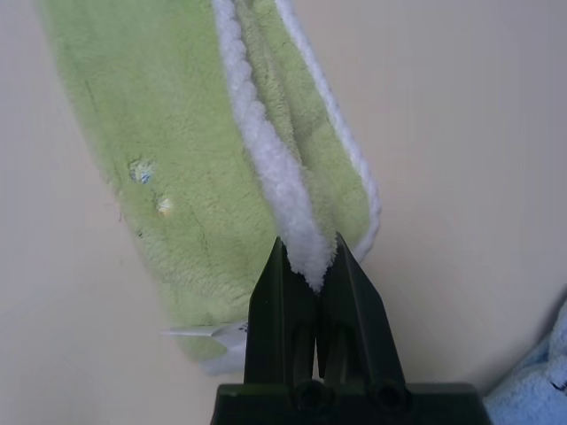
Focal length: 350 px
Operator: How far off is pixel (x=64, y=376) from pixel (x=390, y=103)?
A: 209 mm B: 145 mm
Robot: A
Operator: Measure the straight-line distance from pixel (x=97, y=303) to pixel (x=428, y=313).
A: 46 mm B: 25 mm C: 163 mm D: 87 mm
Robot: C
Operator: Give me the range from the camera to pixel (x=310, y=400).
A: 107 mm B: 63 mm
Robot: B
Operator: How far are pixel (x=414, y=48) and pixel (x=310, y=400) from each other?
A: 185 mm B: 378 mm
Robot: A
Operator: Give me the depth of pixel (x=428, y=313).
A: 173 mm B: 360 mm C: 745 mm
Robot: A
